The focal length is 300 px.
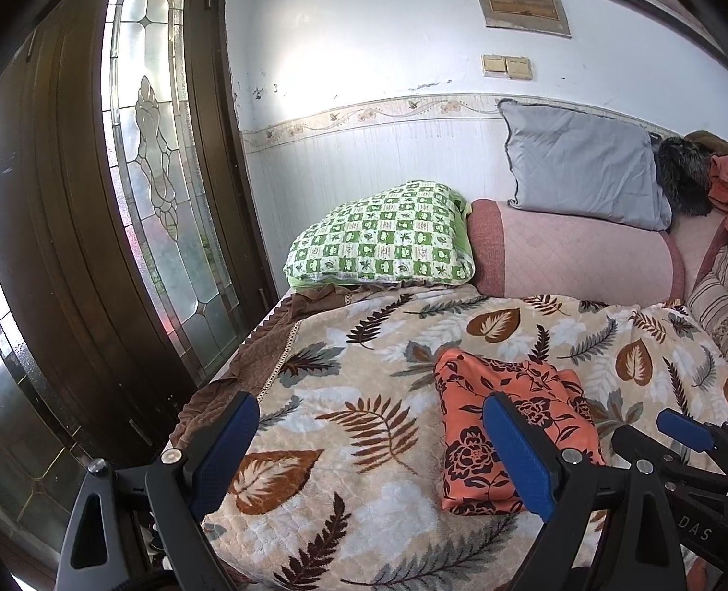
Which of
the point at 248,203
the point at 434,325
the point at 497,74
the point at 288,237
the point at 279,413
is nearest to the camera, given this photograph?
the point at 279,413

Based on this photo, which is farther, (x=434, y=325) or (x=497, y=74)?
(x=497, y=74)

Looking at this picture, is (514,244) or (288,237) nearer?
(514,244)

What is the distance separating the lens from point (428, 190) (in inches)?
33.50

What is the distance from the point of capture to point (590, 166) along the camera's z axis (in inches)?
25.48

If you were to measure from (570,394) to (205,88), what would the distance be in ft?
4.586

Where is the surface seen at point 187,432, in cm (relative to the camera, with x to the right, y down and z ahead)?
(-31.2, 23.6, 40.9)

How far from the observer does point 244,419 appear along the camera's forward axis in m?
0.097

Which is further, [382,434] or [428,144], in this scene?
[428,144]

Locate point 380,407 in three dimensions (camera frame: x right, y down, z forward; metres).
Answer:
(0.026, 0.183, 0.456)

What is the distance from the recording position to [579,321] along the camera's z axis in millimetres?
581

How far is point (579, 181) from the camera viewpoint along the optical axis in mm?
678

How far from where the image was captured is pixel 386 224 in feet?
2.528

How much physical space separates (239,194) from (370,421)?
3.365ft

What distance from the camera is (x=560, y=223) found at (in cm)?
71.0

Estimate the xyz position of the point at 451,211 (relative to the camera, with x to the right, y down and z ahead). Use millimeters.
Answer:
(251, -246, 803)

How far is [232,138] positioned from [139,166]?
434 millimetres

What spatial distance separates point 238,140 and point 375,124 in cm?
54.2

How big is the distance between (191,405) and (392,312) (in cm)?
48.7

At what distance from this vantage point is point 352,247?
2.524 feet

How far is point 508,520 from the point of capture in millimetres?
250

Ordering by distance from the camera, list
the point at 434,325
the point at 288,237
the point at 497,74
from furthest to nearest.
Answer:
the point at 288,237
the point at 497,74
the point at 434,325

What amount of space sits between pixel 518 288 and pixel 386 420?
0.543 metres
